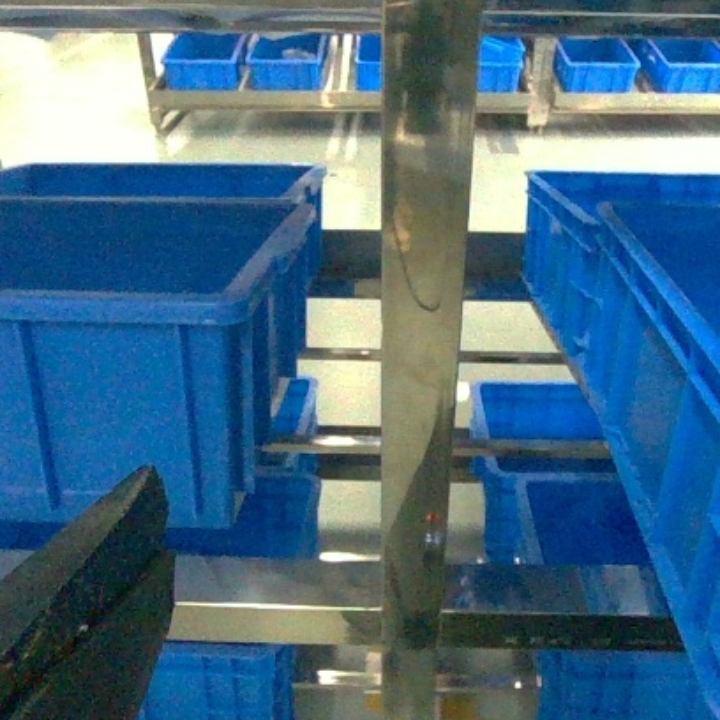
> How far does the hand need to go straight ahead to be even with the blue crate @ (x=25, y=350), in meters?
About 0.295 meters along the axis.
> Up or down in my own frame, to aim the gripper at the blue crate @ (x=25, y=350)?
To aim directly at the blue crate @ (x=25, y=350), the end effector must shift, in its own frame, down.
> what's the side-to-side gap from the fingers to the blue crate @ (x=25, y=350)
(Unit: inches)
For the blue crate @ (x=25, y=350): 9.6 inches to the left.
